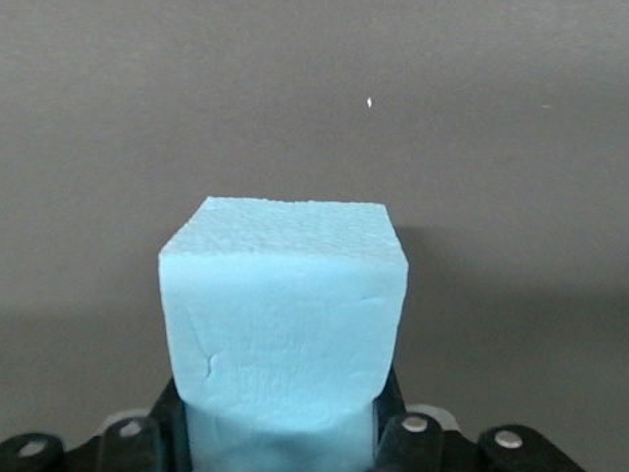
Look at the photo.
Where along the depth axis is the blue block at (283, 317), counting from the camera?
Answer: 12.2 cm
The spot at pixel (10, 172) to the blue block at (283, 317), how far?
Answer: 16.5 cm
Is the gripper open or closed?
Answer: Closed on an object
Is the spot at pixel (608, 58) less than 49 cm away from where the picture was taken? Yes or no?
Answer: yes
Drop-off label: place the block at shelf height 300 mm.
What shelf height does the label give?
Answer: The label gives a shelf height of 300 mm.
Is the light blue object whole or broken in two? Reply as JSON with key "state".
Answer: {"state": "whole"}
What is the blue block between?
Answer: The blue block is between the black gripper fingers.
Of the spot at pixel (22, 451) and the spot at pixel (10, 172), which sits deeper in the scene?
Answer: the spot at pixel (10, 172)
